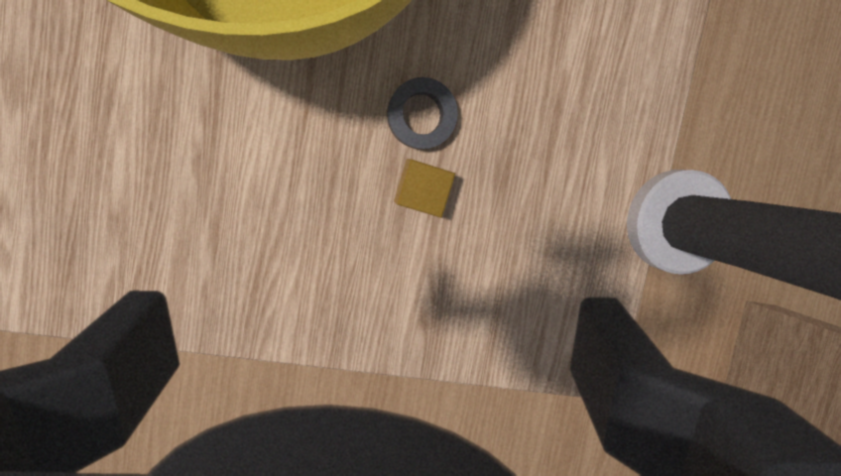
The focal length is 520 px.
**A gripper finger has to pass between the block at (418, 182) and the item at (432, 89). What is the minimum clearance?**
around 1.0 centimeters

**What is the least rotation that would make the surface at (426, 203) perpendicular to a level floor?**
around 90 degrees

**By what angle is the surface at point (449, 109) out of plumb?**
around 90 degrees

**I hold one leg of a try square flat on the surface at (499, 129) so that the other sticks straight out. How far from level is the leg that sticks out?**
around 90 degrees

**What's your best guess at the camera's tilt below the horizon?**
around 79 degrees

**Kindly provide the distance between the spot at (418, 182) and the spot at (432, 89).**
around 7.4 centimeters

